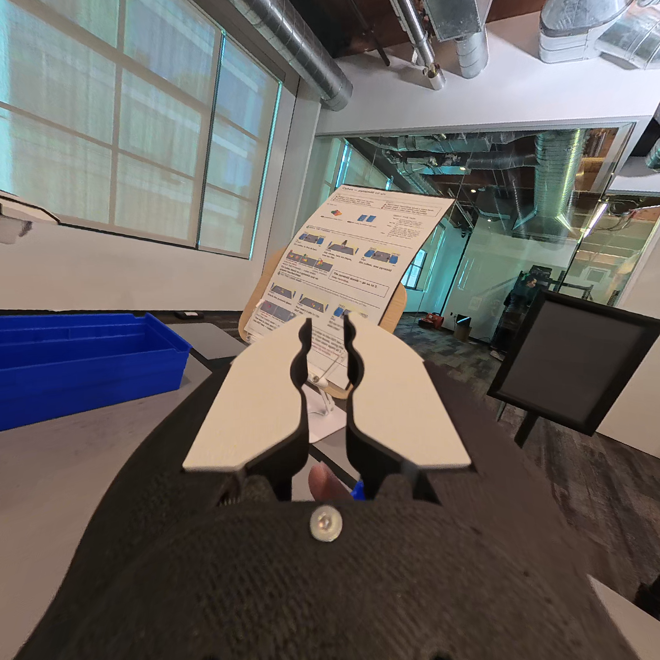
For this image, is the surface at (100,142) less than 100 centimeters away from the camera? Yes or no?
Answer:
No.
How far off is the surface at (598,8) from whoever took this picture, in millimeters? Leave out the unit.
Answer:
1618
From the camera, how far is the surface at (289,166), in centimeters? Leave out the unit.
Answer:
349.1
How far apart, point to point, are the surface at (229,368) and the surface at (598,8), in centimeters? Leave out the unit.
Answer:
291.1
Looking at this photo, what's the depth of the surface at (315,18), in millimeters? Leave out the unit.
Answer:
2864
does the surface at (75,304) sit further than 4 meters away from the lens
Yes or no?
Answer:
No.
